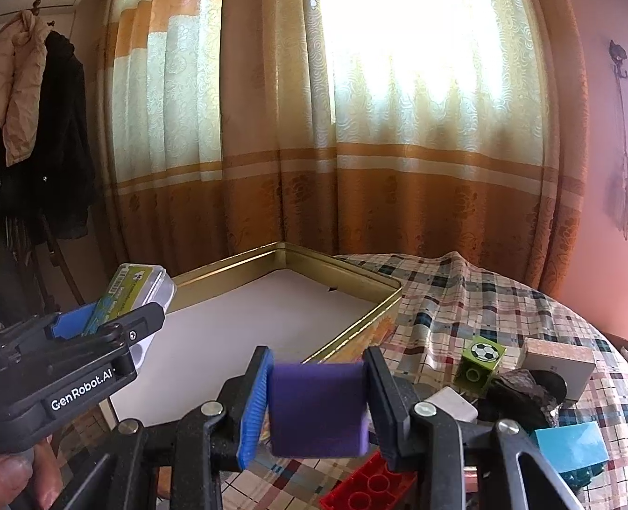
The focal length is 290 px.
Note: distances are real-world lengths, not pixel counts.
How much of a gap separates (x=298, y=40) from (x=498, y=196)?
2.168 feet

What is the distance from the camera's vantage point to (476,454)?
2.29 inches

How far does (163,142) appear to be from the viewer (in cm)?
94.6

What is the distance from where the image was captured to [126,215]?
1196mm

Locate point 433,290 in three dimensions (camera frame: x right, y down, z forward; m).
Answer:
(0.162, 0.046, 0.363)

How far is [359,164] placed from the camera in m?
0.678

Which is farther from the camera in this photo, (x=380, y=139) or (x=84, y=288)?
(x=84, y=288)

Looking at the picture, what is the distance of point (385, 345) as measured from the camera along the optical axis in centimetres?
26.8

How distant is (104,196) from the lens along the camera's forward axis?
1.231m

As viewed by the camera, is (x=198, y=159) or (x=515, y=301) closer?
(x=515, y=301)

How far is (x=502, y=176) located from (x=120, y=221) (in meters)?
1.598

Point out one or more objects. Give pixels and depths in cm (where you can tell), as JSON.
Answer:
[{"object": "purple block", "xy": [317, 414], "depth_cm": 9.1}, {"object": "beige box", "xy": [555, 365], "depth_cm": 16.1}, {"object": "white block", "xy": [453, 402], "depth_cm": 16.7}, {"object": "checked tablecloth", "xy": [499, 304], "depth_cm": 30.7}, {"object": "teal block", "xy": [569, 444]}, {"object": "green football cube", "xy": [481, 360], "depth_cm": 18.9}]

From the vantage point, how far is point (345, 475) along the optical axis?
142mm

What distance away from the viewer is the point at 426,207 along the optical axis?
2.116ft

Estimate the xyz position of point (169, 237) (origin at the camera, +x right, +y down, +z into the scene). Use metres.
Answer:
(-0.605, -0.084, 1.095)

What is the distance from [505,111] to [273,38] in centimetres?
63.8

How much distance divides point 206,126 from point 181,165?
0.659 feet

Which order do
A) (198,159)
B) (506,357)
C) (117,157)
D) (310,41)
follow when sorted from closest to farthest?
(506,357) < (310,41) < (198,159) < (117,157)
